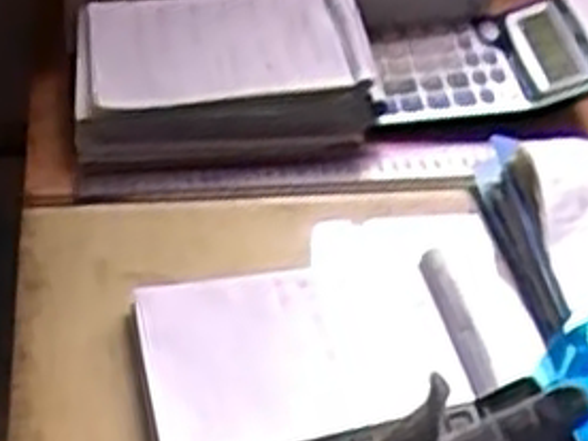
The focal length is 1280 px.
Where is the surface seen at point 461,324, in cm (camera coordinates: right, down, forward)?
(9.7, 6.2, 78.4)

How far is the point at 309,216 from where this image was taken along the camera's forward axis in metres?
0.903

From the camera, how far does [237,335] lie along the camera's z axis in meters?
0.738

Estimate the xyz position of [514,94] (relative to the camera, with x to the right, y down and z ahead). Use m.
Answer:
(0.169, -0.098, 1.042)

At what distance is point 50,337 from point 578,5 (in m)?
0.579

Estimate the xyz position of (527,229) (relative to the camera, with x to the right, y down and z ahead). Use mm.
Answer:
(148, 6, 864)

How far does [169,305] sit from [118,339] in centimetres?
3.8

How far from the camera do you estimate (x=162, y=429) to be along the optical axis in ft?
2.257

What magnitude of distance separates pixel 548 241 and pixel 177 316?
239 mm

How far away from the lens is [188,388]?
0.702 m

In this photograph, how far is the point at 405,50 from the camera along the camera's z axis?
1100mm

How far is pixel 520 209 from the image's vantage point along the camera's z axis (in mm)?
882

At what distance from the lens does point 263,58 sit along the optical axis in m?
1.022

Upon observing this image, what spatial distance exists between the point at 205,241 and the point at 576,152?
0.822 ft

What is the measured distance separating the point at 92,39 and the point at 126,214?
214mm

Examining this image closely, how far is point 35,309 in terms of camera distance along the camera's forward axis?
78.8 centimetres

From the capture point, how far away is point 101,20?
3.383 feet

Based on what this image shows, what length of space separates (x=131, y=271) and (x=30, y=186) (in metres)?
0.131
